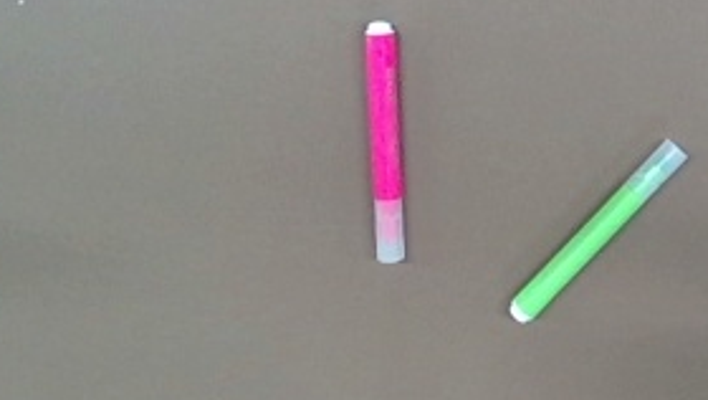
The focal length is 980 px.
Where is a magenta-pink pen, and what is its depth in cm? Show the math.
Position in the image: (378, 39)
Endpoints: (380, 21), (390, 261)
Apparent size = √((390 - 380)² + (261 - 21)²) = 240 px
True size ≈ 13.4 cm
Depth = focal length · true size / apparent size = 980 · 13.4 / 240 = 54.7 cm
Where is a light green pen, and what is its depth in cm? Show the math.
Position in the image: (635, 191)
Endpoints: (514, 318), (677, 148)
Apparent size = √((677 - 514)² + (318 - 148)²) = 236 px
True size ≈ 13.2 cm
Depth = focal length · true size / apparent size = 980 · 13.2 / 236 = 54.8 cm
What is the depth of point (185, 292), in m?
0.561
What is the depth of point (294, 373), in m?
0.570
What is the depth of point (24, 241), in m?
0.556
